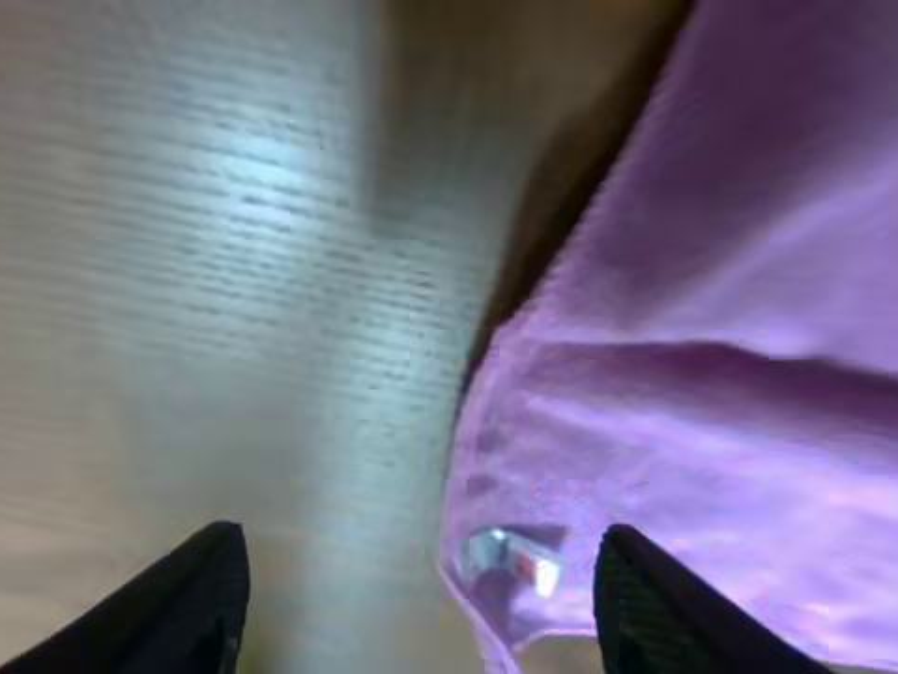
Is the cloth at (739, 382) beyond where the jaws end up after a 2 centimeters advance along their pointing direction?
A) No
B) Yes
B
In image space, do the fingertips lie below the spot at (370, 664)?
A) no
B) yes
A
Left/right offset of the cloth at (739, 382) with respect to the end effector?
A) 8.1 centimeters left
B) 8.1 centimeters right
B
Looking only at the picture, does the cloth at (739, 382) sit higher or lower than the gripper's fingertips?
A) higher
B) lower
A
